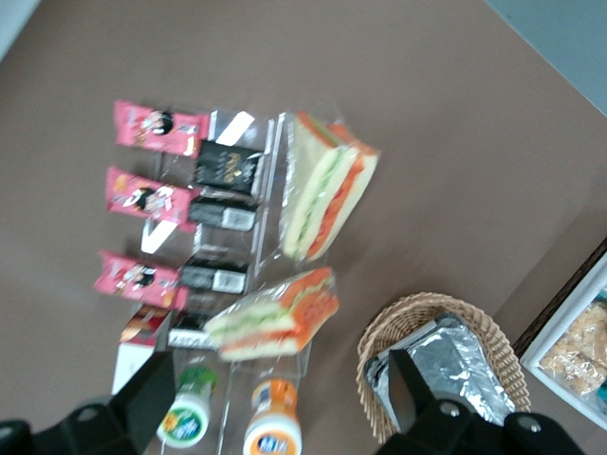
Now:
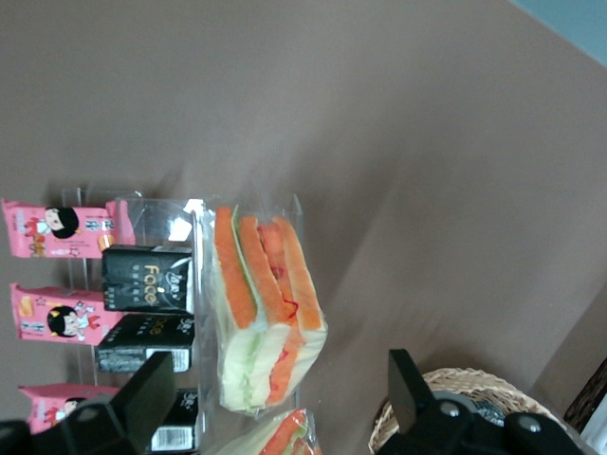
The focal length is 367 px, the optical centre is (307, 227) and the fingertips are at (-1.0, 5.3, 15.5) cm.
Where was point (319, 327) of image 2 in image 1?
[376, 155]
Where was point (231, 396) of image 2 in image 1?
[294, 228]
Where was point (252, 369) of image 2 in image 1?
[322, 191]
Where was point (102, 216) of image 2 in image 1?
[193, 122]
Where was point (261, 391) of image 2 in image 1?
[313, 229]
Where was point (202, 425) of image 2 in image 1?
[253, 273]
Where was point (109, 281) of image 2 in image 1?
[201, 161]
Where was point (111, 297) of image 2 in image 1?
[200, 173]
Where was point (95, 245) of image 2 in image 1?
[182, 144]
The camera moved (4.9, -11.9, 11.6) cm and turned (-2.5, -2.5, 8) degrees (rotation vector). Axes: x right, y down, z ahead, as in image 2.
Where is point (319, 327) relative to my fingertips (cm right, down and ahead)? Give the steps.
In image 1: (376, 155)
Lens distortion: small
Corrected for the turn = (376, 155) rotated by (2.5, 2.5, -8) degrees = (381, 127)
Parallax in y = 127 − 327 = -200 px
Pixels from centre = 127 − 227 = -100 px
Depth = (focal length × move down − pixels from centre × move ahead) ÷ parallax = (367 × (-11.9) − (-100) × 11.6) ÷ (-200) = (-4367.3 − (-1160)) ÷ (-200) = -3207.3 ÷ (-200) = 16.0 cm
Right of the camera = (x − centre x) × depth ÷ focal length = (319 − 307) × 16.0 ÷ 367 = 0.5 cm
Down from the camera = (y − centre y) × depth ÷ focal length = (327 − 227) × 16.0 ÷ 367 = 4.4 cm
From the fingertips = (right, down, depth) − fingertips = (0.5, 4.4, 16.0) − (-1.0, 5.3, 15.5) = (1.5, -0.9, 0.5) cm
Would the fingertips close on that exact spot? maybe
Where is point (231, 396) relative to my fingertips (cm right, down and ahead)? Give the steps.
In image 1: (294, 228)
Lens distortion: small
Corrected for the turn = (294, 228) rotated by (2.5, 2.5, -8) degrees = (309, 213)
Parallax in y = 213 − 396 = -183 px
Pixels from centre = 213 − 227 = -14 px
Depth = (focal length × move down − pixels from centre × move ahead) ÷ parallax = (367 × (-11.9) − (-14) × 11.6) ÷ (-183) = (-4367.3 − (-162.4)) ÷ (-183) = -4204.9 ÷ (-183) = 23.0 cm
Right of the camera = (x − centre x) × depth ÷ focal length = (231 − 307) × 23.0 ÷ 367 = -4.8 cm
Down from the camera = (y − centre y) × depth ÷ focal length = (396 − 227) × 23.0 ÷ 367 = 10.6 cm
From the fingertips = (right, down, depth) − fingertips = (-4.8, 10.6, 23.0) − (-1.0, 5.3, 15.5) = (-3.8, 5.3, 7.5) cm
Would the fingertips close on that exact spot? no
